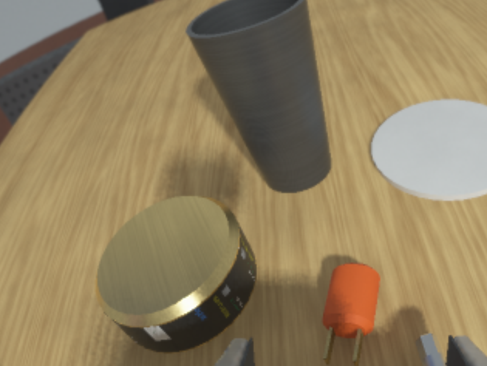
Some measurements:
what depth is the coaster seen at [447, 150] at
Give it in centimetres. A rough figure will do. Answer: The coaster seen at [447, 150] sits 25 centimetres from the camera.
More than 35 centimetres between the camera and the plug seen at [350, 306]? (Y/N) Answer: N
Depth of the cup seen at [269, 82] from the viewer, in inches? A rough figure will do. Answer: Measured from the camera, the cup seen at [269, 82] is 9 inches away.
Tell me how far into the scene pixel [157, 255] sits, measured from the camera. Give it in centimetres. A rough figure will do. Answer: The estimated depth of pixel [157, 255] from the camera is 22 centimetres.
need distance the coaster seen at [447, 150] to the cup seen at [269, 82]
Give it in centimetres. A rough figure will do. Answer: Measured point to point, the coaster seen at [447, 150] and the cup seen at [269, 82] are 12 centimetres apart.
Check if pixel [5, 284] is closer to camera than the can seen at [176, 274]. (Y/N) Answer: N
